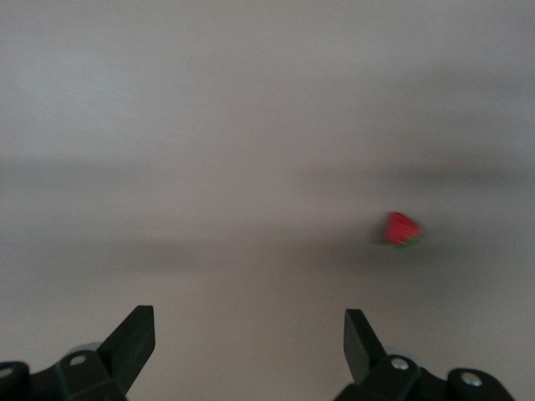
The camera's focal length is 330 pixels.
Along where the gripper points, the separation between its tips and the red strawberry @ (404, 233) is 17.2 cm.
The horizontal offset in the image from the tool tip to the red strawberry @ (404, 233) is 14.9 cm to the right.
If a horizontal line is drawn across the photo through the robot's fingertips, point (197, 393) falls below it.
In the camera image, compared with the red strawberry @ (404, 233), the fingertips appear lower.
